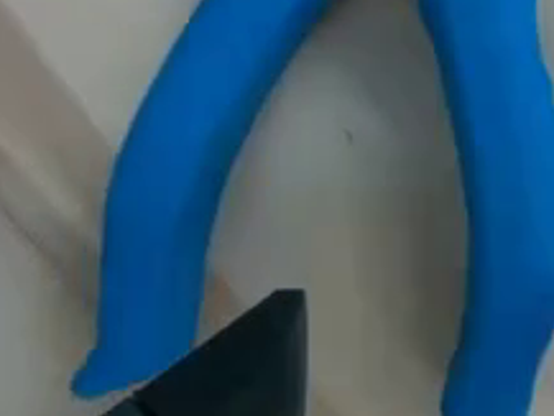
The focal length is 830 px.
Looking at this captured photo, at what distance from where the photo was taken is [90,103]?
0.139 metres

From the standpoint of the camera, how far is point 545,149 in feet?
0.366

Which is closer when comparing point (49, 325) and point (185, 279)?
point (185, 279)

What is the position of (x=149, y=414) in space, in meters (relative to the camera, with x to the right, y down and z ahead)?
(-0.011, 0.018, 0.073)

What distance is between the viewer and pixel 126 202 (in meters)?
0.121

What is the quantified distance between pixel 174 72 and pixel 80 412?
60mm

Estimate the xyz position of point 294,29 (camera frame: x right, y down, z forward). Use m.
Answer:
(0.003, -0.025, 0.119)

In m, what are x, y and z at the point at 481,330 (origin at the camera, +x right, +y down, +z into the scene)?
(0.028, 0.017, 0.113)

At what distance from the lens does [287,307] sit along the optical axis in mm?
99

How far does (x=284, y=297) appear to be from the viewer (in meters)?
0.103

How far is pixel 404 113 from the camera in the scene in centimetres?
13.1

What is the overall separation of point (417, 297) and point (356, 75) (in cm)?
3.7

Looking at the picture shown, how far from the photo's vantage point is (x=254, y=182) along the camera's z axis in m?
0.136

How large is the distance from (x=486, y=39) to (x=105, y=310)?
0.066 m

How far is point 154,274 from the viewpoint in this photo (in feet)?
0.395

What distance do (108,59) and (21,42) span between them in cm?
1.5

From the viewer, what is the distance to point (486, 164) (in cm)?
11.1

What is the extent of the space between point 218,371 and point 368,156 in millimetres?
60
